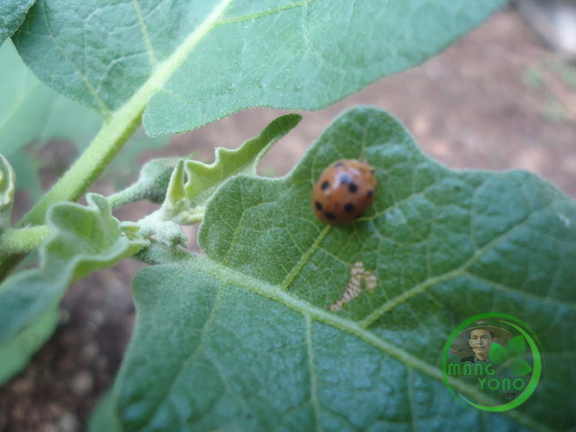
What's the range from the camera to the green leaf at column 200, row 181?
About 65 millimeters
